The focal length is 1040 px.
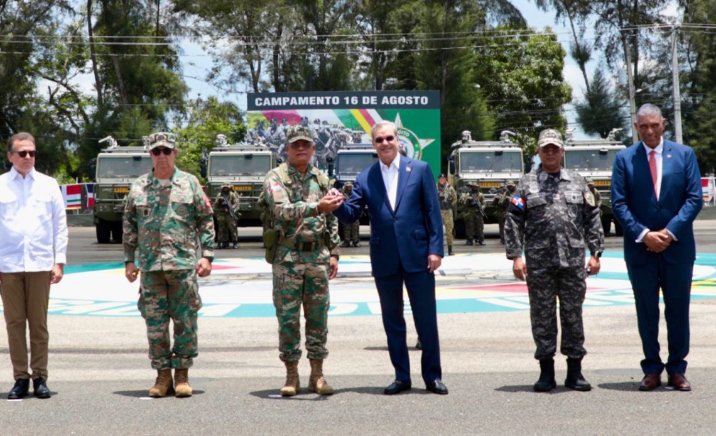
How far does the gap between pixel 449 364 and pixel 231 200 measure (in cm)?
1811

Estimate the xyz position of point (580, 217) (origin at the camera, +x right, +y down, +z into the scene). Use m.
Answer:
(1.49, -0.01, 6.95)

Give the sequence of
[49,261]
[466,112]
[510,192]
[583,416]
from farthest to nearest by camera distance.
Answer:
[466,112], [510,192], [49,261], [583,416]

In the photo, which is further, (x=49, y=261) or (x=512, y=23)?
(x=512, y=23)

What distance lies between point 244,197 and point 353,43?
104 feet

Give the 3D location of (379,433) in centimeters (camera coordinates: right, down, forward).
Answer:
(12, 118, 568)

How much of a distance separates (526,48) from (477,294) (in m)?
47.6

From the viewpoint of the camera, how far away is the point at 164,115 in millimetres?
55906

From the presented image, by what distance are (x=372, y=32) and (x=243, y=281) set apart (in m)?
45.6

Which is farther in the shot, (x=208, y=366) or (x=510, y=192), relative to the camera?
(x=510, y=192)

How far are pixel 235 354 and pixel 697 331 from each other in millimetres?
4252

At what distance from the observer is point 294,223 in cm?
682

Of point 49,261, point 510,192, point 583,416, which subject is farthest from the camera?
point 510,192

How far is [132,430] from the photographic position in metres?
5.80

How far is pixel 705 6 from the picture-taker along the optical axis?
5616cm

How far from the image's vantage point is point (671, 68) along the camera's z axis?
5538cm

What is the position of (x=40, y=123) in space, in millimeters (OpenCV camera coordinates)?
(-16048, -4778, 52438)

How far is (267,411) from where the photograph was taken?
6.30 metres

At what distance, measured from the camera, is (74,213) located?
46.8 meters

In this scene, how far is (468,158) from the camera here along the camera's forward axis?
2892 cm

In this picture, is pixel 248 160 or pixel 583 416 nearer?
pixel 583 416

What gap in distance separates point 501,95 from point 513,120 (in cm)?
167

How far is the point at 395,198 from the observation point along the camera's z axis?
22.7ft
